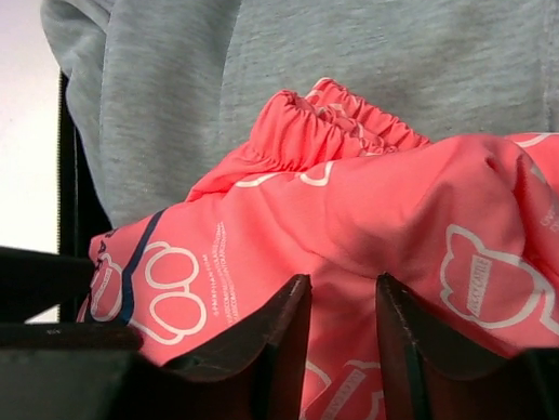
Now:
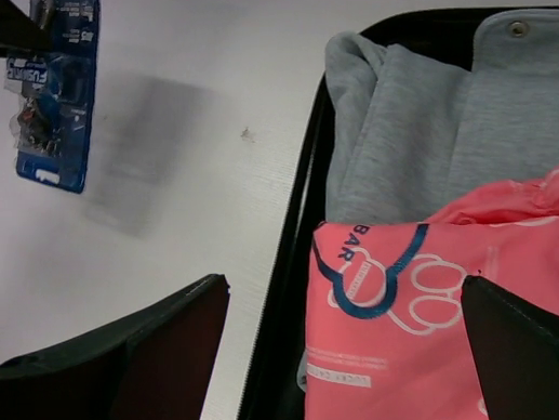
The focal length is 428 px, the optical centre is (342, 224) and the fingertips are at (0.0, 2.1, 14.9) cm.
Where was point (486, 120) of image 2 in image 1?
[250, 52]
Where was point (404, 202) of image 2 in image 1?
[175, 198]
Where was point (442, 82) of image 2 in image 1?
[197, 17]
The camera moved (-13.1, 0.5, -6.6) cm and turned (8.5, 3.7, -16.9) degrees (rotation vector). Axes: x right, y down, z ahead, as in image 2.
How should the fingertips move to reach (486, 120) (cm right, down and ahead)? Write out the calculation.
Same point in image 1: (250, 52)
Lens distortion: small
With the camera's turn undone = (250, 52) rotated by (-8.5, -3.7, 16.9) degrees = (270, 98)
Shift in x = 270 − 486 = -216 px
Pixels from centre = 270 − 342 = -72 px
Depth = (focal length × move right − pixels from centre × move ahead) / shift = (428 × (-13.1) − (-72) × (-6.6)) / (-216) = (-5606.8 − 475.2) / (-216) = -6082 / (-216) = 28.2 cm
Right of the camera = (x − centre x) × depth / focal length = (486 − 342) × 28.2 / 428 = 9.5 cm
Down from the camera = (y − centre y) × depth / focal length = (120 − 224) × 28.2 / 428 = -6.9 cm
Offset = (right, down, depth) − fingertips = (9.5, -6.9, 28.2) − (0.0, 2.1, 14.9) = (9.5, -9.0, 13.3) cm
Between the fingers? no
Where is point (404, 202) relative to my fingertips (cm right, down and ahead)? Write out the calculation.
Same point in image 1: (175, 198)
Lens distortion: small
With the camera's turn undone = (175, 198) rotated by (-8.5, -3.7, 16.9) degrees = (150, 208)
Shift in x = 150 − 404 = -254 px
Pixels from centre = 150 − 342 = -192 px
Depth = (focal length × move right − pixels from centre × move ahead) / shift = (428 × (-13.1) − (-192) × (-6.6)) / (-254) = (-5606.8 − 1267.2) / (-254) = -6874 / (-254) = 27.1 cm
Right of the camera = (x − centre x) × depth / focal length = (404 − 342) × 27.1 / 428 = 3.9 cm
Down from the camera = (y − centre y) × depth / focal length = (202 − 224) × 27.1 / 428 = -1.4 cm
Offset = (right, down, depth) − fingertips = (3.9, -1.4, 27.1) − (0.0, 2.1, 14.9) = (3.9, -3.5, 12.2) cm
Between the fingers? no
